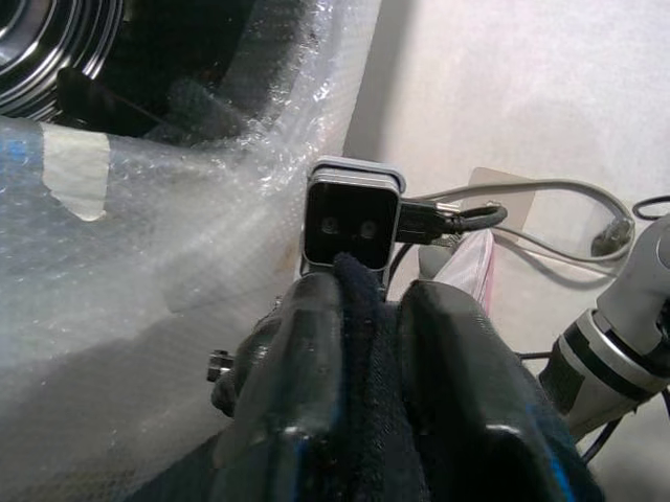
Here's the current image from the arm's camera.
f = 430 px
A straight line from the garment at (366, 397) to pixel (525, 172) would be 55.4cm long.
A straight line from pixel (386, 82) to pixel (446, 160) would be 14.3cm long.
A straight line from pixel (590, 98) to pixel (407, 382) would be 57.7cm long.
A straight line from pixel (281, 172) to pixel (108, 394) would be 21.2cm long.
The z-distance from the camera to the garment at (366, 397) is 7.3cm.
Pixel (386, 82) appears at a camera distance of 60.6cm.
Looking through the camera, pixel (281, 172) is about 36.6cm away.
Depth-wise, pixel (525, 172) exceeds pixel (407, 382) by 47.7cm.
